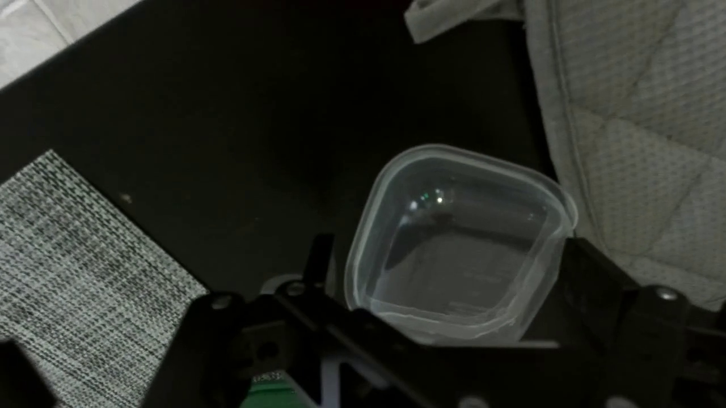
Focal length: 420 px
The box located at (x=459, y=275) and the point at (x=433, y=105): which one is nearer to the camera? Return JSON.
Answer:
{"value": "point at (x=433, y=105)"}
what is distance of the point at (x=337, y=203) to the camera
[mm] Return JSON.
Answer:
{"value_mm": 180}
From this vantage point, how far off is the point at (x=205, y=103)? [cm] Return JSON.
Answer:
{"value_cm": 15.6}
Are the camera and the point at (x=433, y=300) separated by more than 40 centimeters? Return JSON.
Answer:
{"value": false}
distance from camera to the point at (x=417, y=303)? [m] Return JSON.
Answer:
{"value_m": 0.199}
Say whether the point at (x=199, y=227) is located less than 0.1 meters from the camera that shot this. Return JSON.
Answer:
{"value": false}
